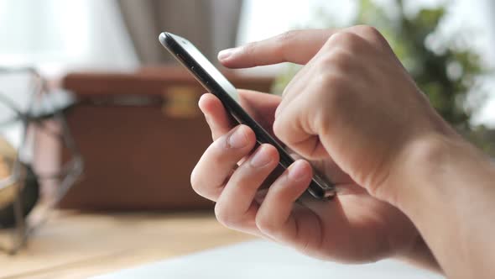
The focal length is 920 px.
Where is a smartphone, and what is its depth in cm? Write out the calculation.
Location: (234, 104)
Edges: (164, 32), (328, 197)
Size in pixels = √((328 − 164)² + (197 − 32)²) = 233 px
True size ≈ 14.0 cm
Depth = focal length × true size ÷ size in pixels = 920 × 14.0 ÷ 233 = 55.3 cm
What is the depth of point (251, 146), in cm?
54.7
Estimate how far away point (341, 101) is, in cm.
47.7
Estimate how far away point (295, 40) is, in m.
0.564
